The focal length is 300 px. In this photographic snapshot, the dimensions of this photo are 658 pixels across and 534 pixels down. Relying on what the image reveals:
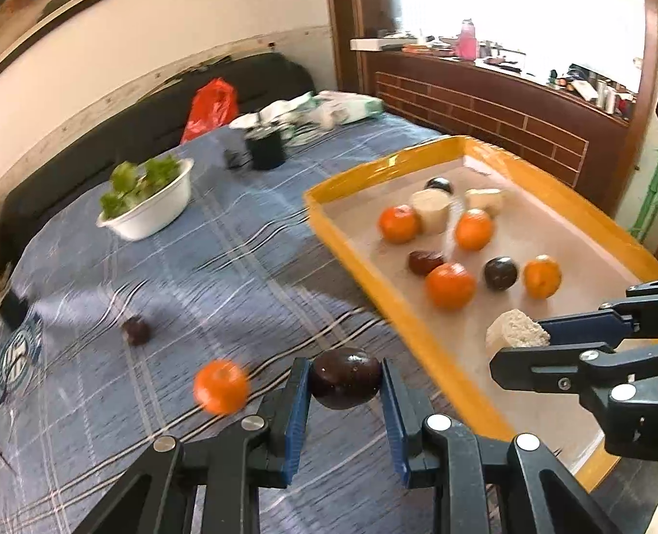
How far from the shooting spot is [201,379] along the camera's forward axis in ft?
0.56

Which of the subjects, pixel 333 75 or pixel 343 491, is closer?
pixel 343 491

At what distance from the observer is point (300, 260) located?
0.900 feet

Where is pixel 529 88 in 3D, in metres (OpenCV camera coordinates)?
(0.564, -0.534, 0.599)

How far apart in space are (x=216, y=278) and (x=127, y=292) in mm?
104

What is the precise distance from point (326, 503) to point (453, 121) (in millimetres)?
1116

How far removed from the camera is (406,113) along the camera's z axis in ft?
3.67

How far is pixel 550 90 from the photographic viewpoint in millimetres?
547

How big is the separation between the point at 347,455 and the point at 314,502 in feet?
0.12

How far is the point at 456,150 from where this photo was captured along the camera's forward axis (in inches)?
12.90

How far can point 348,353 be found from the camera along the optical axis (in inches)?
4.39

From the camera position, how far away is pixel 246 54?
4.254ft

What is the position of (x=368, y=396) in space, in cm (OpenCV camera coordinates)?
(1.5, 5.0, 10.6)

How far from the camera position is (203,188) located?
15.76 inches

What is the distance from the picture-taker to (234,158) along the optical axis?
1.395ft

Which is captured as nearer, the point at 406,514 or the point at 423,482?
the point at 423,482

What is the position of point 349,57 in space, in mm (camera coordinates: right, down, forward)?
(94, -1167, 1347)

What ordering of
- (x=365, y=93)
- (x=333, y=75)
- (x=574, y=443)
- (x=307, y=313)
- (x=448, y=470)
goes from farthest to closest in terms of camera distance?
(x=333, y=75)
(x=365, y=93)
(x=307, y=313)
(x=574, y=443)
(x=448, y=470)

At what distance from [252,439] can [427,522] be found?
126 mm

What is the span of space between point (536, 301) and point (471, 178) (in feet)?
0.61

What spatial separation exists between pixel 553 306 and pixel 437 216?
0.13 m

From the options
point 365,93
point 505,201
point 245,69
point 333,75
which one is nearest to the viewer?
point 505,201

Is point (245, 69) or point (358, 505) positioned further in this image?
point (245, 69)
